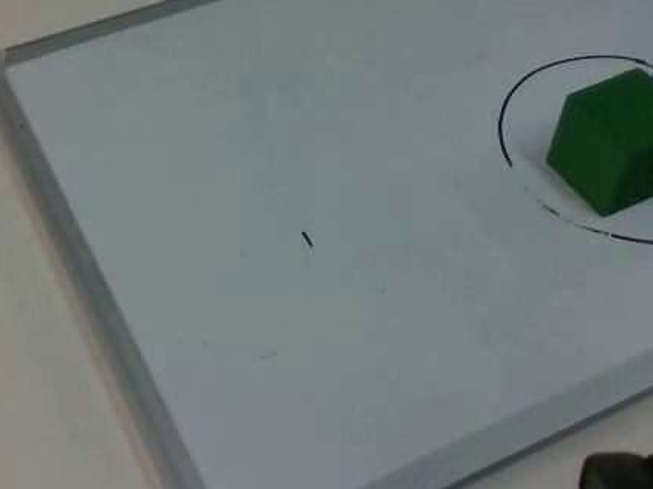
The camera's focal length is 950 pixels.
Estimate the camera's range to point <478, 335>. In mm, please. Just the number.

469

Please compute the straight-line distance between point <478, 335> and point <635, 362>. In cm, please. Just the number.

7

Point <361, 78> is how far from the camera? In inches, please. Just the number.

24

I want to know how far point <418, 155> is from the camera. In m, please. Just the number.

0.55

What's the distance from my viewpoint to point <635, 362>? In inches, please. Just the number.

18

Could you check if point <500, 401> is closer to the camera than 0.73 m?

Yes.

